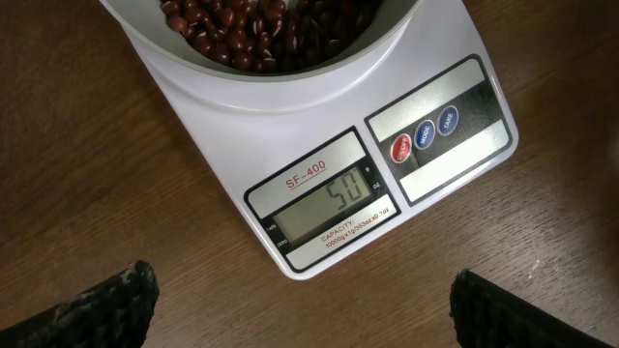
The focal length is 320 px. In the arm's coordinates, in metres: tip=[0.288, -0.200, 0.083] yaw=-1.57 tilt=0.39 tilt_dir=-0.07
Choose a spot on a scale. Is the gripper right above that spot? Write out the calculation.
Scale: pixel (332, 168)
Where the gripper would land: (303, 228)
Error right in the picture ≈ 0.015 m
Error up in the picture ≈ 0.033 m
Picture right, in the arm's axes = (cos(yaw), sin(yaw)) = (cos(-1.57), sin(-1.57)) = (0.001, -1.000)
Picture up, in the arm's axes = (-sin(yaw), cos(yaw)) = (1.000, 0.001)
Move = error right * picture right + error up * picture up = 0.015 * (0.001, -1.000) + 0.033 * (1.000, 0.001) = (0.033, -0.015) m
Target = tip + move = (0.288, -0.200) + (0.033, -0.015) = (0.321, -0.215) m
Distance to move = sqrt(0.033^2 + (-0.015)^2) = 0.036 m
Lined up (within 0.02 m)? 0.036 >= 0.02, so no
